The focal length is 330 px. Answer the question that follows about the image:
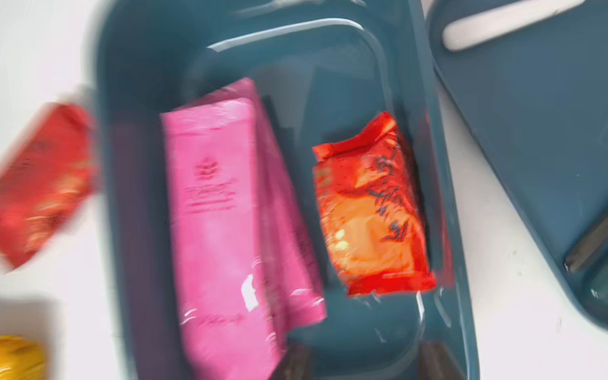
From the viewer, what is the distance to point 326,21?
211 millimetres

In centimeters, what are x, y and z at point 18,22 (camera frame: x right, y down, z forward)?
(-22.7, -12.6, 26.9)

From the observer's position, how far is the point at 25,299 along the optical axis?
10.48 inches

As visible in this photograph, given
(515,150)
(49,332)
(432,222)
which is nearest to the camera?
(432,222)

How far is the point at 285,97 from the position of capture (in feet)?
0.724

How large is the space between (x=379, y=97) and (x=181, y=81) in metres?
0.130

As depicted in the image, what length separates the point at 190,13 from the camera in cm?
19.4

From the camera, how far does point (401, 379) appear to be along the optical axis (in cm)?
20.9

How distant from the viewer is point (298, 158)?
0.725 feet

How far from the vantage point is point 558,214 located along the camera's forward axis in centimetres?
19.6

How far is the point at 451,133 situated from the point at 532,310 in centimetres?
11.2

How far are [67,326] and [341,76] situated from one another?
0.844 ft

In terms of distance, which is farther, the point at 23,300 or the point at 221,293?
the point at 23,300

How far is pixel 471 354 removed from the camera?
0.148m

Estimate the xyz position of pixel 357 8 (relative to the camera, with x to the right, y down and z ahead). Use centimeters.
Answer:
(3.5, -10.9, 20.1)

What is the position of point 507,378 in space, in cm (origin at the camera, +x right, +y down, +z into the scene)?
(12.6, 10.7, 20.5)

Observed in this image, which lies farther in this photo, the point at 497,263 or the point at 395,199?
the point at 497,263

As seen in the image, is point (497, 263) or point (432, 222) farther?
point (497, 263)

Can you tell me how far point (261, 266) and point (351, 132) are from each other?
0.316 feet

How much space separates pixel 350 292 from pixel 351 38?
0.148m

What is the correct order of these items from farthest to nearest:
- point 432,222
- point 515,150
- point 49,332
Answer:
point 49,332 > point 515,150 > point 432,222

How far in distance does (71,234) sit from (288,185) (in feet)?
0.557

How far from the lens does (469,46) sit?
196mm
